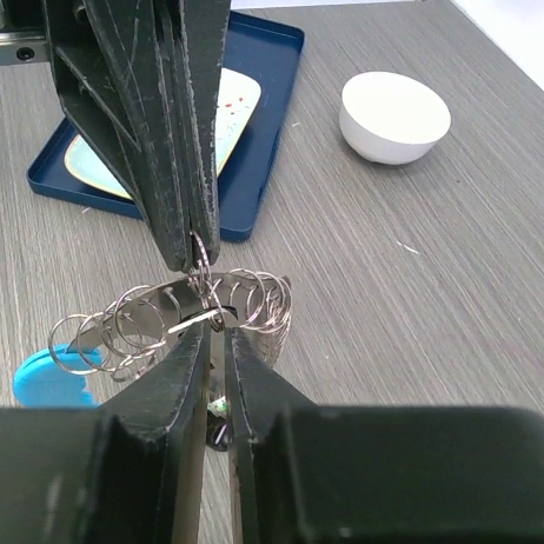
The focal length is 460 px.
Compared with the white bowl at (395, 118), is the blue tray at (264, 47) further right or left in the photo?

left

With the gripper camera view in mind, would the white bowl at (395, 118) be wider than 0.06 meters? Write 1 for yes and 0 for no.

1

